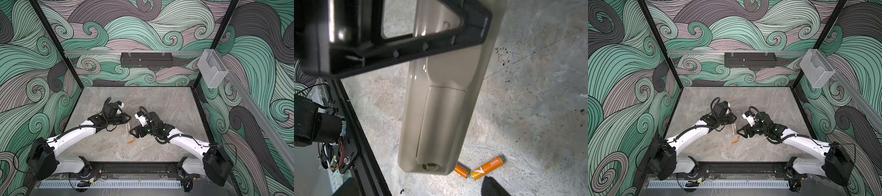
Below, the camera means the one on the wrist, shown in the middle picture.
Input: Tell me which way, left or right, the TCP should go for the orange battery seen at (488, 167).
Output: Right.
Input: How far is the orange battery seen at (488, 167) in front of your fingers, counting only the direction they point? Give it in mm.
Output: 81 millimetres.
